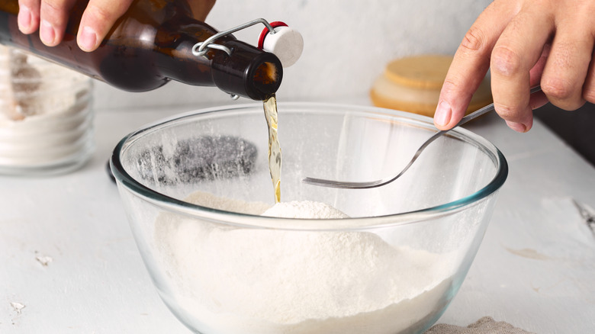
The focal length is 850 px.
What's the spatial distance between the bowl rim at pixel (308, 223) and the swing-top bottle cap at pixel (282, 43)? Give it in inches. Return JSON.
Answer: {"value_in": 5.5}
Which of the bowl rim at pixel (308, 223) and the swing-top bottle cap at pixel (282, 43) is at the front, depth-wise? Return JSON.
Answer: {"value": "bowl rim"}
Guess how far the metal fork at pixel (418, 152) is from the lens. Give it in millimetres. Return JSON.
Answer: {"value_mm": 561}
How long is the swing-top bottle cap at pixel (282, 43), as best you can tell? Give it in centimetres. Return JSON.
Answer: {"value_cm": 2.7}
